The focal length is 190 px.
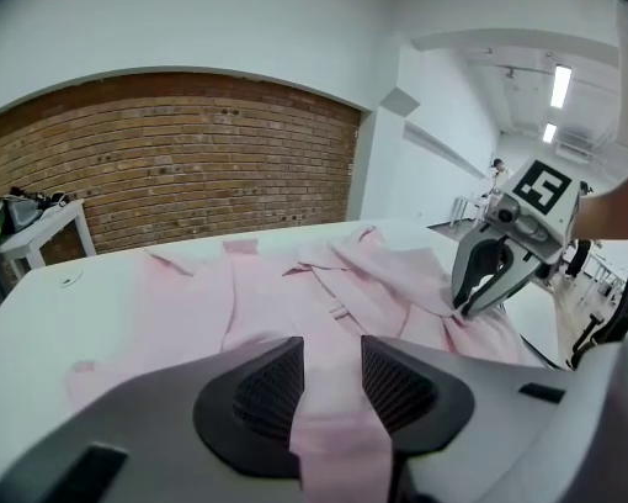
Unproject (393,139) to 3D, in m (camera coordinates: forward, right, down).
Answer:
(1.491, 0.732, -1.056)

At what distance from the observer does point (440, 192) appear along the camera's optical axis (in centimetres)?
285.6

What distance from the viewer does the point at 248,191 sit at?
127.6cm

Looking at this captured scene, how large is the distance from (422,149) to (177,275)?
9.395 ft

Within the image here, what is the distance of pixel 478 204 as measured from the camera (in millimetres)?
3162

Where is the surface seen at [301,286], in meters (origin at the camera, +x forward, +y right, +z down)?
(0.267, -0.019, 0.051)

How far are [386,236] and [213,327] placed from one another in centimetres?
45.7

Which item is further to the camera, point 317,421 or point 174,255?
point 174,255

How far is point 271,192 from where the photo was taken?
4.513 feet

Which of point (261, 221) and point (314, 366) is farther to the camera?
point (261, 221)

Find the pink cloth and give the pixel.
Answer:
(333, 432)

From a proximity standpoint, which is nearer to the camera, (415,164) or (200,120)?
(200,120)

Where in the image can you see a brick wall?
(184,160)

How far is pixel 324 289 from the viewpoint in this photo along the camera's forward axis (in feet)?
0.873

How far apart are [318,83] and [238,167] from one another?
0.806 m

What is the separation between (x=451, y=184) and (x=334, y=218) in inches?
115.34

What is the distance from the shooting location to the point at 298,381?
0.308 feet

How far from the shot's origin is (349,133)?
1464mm

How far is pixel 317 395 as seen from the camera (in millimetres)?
133
